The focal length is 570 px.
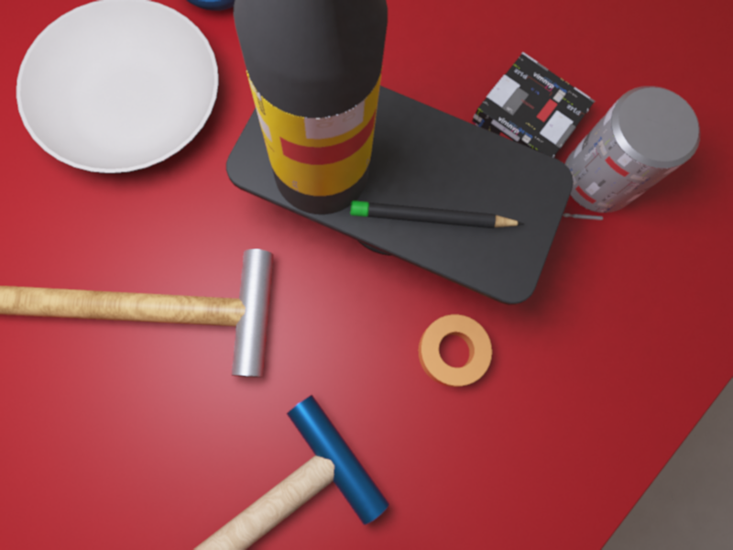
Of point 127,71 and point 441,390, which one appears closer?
point 441,390

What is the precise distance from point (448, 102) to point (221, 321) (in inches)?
12.31

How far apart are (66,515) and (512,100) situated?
54.1 cm

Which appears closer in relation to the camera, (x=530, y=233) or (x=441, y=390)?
(x=530, y=233)

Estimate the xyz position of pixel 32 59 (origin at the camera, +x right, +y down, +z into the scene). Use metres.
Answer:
(-0.308, -0.199, 0.527)

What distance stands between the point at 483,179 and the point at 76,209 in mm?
373

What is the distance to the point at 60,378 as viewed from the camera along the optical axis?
49.6cm

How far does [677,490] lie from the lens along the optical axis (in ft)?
4.503

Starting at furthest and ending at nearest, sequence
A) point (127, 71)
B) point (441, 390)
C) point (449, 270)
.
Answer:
point (127, 71)
point (441, 390)
point (449, 270)

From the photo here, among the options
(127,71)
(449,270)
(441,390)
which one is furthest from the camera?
(127,71)

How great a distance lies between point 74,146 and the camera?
0.530 m

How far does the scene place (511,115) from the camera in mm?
551

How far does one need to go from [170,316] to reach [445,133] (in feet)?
0.921

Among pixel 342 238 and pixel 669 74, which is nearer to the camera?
pixel 342 238

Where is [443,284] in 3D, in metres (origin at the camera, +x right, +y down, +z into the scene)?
(0.072, 0.009, 0.534)

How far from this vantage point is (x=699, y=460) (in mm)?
1392

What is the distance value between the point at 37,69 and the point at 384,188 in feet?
1.149

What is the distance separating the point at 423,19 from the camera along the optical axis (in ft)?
1.982

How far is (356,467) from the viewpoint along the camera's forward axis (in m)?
0.469

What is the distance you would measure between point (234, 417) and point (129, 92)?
33.2 centimetres

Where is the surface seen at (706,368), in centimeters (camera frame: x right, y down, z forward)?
(31.4, 8.6, 52.8)

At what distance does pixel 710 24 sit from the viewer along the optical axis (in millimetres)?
621

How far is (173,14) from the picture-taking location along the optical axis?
1.783ft
